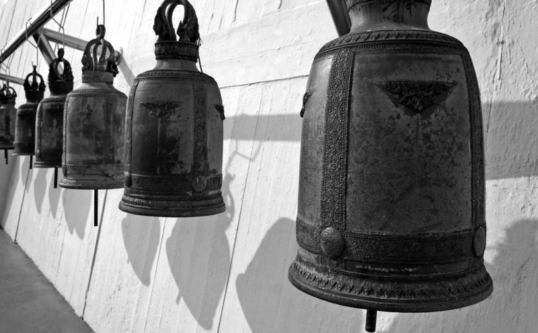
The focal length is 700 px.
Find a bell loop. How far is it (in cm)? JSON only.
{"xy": [101, 59], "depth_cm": 274.9}
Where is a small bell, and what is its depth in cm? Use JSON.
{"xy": [95, 123], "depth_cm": 264.6}
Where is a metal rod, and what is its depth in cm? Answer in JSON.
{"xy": [74, 42], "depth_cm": 394.2}
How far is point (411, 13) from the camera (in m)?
1.799
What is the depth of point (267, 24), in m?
2.929
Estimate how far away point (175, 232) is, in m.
3.328
